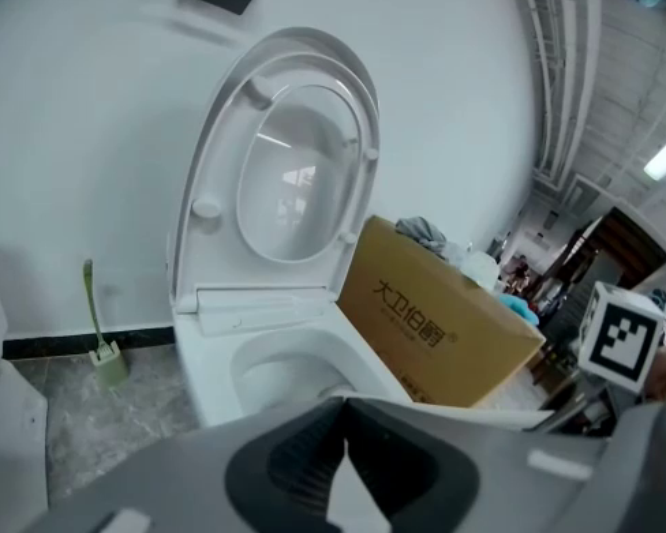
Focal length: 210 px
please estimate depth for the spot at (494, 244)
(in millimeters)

~2862 mm.

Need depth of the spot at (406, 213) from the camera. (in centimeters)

~107.2 cm.

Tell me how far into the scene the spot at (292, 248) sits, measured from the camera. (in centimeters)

~46.0 cm.

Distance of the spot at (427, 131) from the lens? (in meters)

~0.832 m.

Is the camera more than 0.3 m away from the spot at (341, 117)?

Yes.

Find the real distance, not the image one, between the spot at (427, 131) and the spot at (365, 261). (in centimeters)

~67.5 cm.

